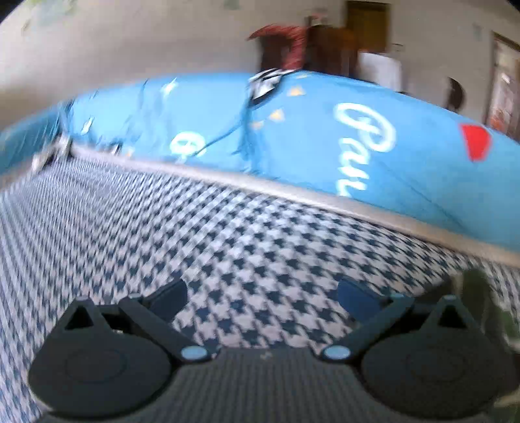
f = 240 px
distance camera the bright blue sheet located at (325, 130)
Around 31.1 cm.
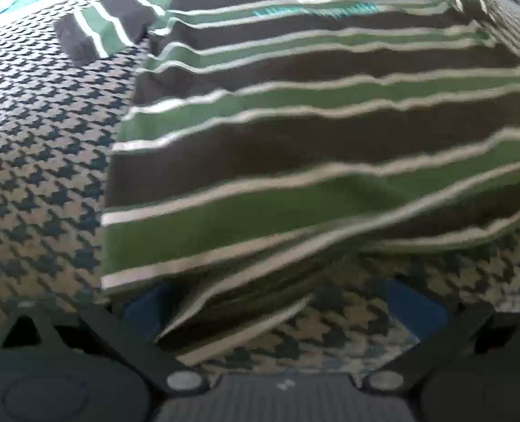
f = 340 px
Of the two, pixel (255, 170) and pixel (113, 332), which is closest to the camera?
Pixel (113, 332).
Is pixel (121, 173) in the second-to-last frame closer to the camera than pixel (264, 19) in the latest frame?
No.
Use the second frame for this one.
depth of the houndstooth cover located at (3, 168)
Around 20.2 cm.
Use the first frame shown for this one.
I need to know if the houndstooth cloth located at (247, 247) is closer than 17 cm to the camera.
No.
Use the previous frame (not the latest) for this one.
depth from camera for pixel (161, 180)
Around 37.9 cm.
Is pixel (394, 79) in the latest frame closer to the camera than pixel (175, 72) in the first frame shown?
Yes.
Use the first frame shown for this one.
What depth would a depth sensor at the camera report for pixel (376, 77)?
Around 133.2 cm.
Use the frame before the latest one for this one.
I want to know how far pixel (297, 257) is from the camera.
Around 25.2 cm.
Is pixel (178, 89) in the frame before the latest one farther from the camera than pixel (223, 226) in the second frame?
Yes.
